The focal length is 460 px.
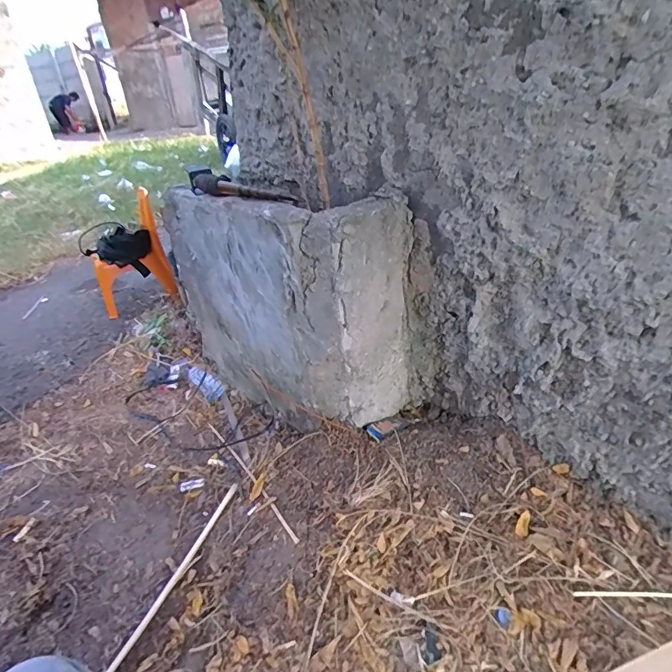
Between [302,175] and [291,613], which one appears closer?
[291,613]

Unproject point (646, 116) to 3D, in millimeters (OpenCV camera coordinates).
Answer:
(430, -304, 635)

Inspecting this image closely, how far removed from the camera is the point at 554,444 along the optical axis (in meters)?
0.977

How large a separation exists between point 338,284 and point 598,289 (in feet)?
1.519

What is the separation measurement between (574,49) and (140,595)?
4.054 ft

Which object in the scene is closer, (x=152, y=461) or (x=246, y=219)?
(x=246, y=219)

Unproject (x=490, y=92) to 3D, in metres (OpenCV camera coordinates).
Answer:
(0.260, -0.412, 0.775)

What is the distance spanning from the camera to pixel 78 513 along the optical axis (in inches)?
44.43

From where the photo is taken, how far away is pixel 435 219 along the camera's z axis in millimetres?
959

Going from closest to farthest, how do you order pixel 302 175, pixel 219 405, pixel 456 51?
pixel 456 51 → pixel 302 175 → pixel 219 405

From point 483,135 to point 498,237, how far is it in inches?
7.16

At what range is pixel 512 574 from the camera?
32.57 inches

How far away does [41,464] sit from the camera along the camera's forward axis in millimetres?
1274

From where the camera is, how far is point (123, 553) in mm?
1024

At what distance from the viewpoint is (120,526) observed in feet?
3.573

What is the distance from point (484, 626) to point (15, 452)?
130.8 cm

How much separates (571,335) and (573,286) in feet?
0.325

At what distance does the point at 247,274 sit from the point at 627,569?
0.955m

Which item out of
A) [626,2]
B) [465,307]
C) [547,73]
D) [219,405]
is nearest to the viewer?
[626,2]

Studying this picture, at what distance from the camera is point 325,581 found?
0.883m

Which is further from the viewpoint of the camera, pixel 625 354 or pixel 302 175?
pixel 302 175

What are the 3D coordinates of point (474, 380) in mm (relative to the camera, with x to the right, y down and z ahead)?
(319, 102, 1054)

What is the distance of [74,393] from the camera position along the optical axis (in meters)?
1.490
